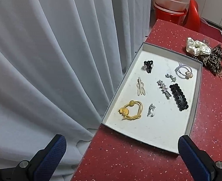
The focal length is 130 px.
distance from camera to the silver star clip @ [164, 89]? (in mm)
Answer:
Close to 357 millimetres.
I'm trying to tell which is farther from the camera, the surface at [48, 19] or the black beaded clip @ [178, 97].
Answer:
The black beaded clip @ [178, 97] lies farther out.
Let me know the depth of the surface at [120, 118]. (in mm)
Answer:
339 millimetres.
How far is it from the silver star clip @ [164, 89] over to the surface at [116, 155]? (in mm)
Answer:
I'd say 220 millimetres.
